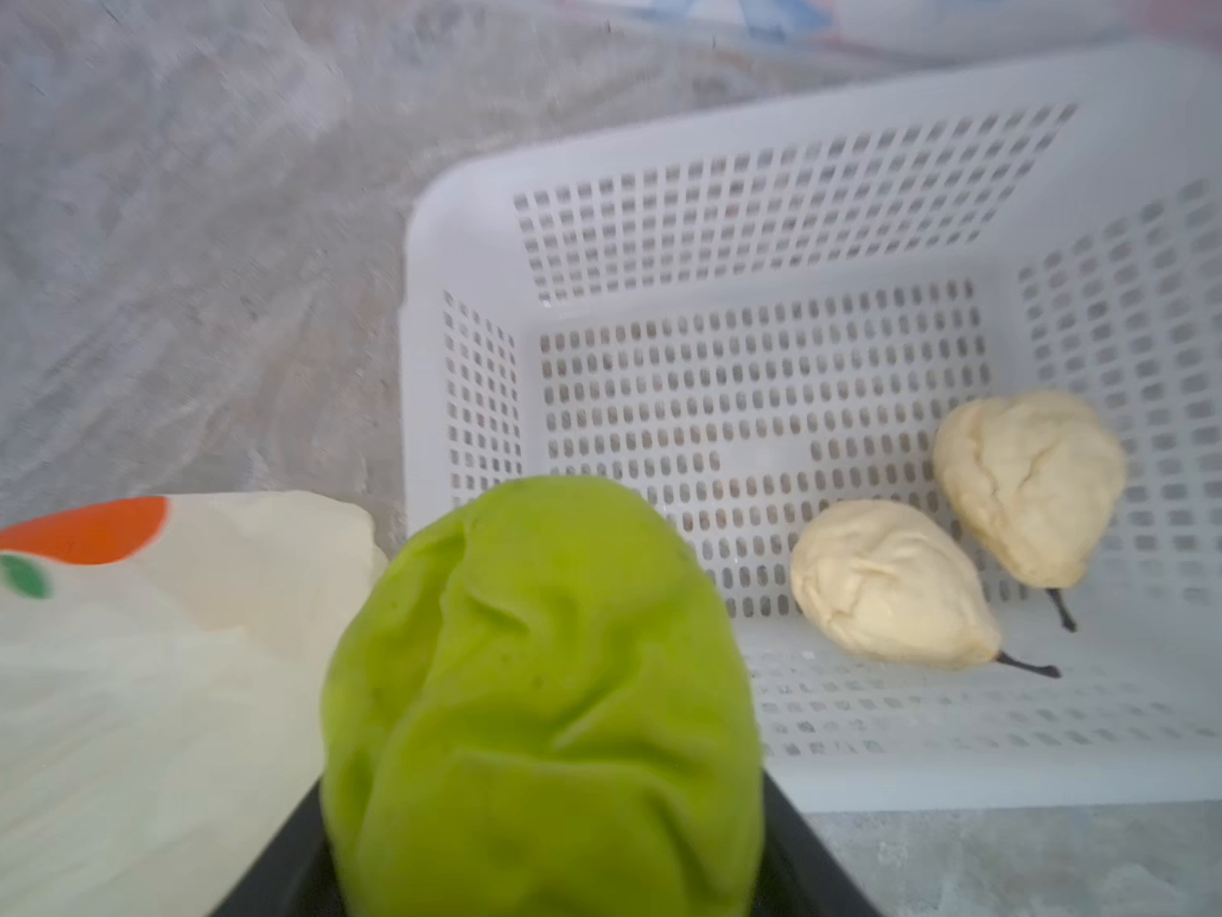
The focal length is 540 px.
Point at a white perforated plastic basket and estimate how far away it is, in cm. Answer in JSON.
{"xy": [710, 307], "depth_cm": 33.3}
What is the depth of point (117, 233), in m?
0.398
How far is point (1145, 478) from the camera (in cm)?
23.5
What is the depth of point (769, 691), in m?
0.242
